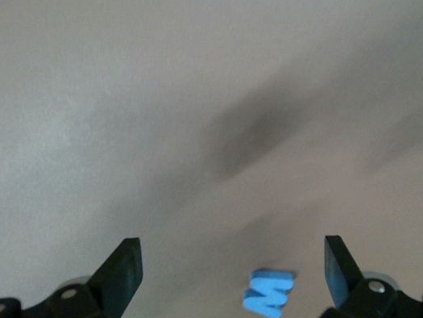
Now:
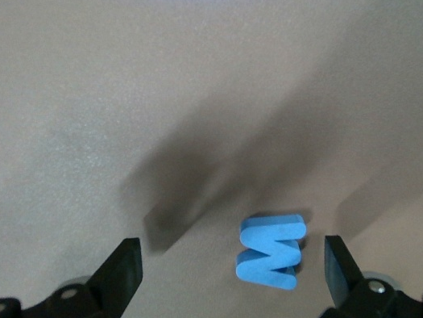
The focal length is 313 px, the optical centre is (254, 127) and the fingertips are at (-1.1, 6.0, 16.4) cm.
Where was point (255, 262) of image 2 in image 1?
[256, 299]
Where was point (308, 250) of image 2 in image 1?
[292, 295]
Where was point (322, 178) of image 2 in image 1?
[309, 253]
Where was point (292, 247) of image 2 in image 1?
[282, 293]
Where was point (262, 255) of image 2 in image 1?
[261, 295]
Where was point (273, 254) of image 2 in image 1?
[269, 296]
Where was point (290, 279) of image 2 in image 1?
[277, 312]
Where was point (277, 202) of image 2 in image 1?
[276, 263]
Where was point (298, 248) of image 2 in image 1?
[285, 294]
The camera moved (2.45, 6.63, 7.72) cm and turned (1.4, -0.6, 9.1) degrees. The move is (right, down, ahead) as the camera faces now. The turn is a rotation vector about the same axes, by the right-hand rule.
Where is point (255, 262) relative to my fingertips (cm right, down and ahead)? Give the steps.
In image 1: (256, 299)
Lens distortion: small
Without the rotation = (256, 299) rotated by (-1.4, 0.6, -9.1) degrees = (287, 306)
Disparity in y = 306 - 262 = 44 px
Pixels from centre = 306 - 127 = 179 px
Depth = (focal length × move down - pixels from centre × move ahead) / disparity = (313 × 6.63 - 179 × 7.72) / 44 = (2075.19 - 1381.88) / 44 = 693.31 / 44 = 15.8 cm
Right of the camera = (x - centre x) × depth / focal length = (255 - 254) × 15.8 / 313 = 0.1 cm
Down from the camera = (y - centre y) × depth / focal length = (262 - 127) × 15.8 / 313 = 6.8 cm
Offset = (right, down, depth) - fingertips = (0.1, 6.8, 15.8) - (-1.1, 6.0, 16.4) = (1.2, 0.8, -0.6) cm
Between the fingers? yes
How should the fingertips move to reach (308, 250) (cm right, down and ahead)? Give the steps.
In image 1: (292, 295)
Lens distortion: small
Without the rotation = (292, 295) rotated by (-1.4, 0.6, -9.1) degrees = (323, 297)
Disparity in y = 297 - 250 = 47 px
Pixels from centre = 297 - 127 = 170 px
Depth = (focal length × move down - pixels from centre × move ahead) / disparity = (313 × 6.63 - 170 × 7.72) / 47 = (2075.19 - 1312.4) / 47 = 762.79 / 47 = 16.2 cm
Right of the camera = (x - centre x) × depth / focal length = (308 - 254) × 16.2 / 313 = 2.8 cm
Down from the camera = (y - centre y) × depth / focal length = (250 - 127) × 16.2 / 313 = 6.4 cm
Offset = (right, down, depth) - fingertips = (2.8, 6.4, 16.2) - (-1.1, 6.0, 16.4) = (3.9, 0.4, -0.2) cm
Between the fingers? maybe
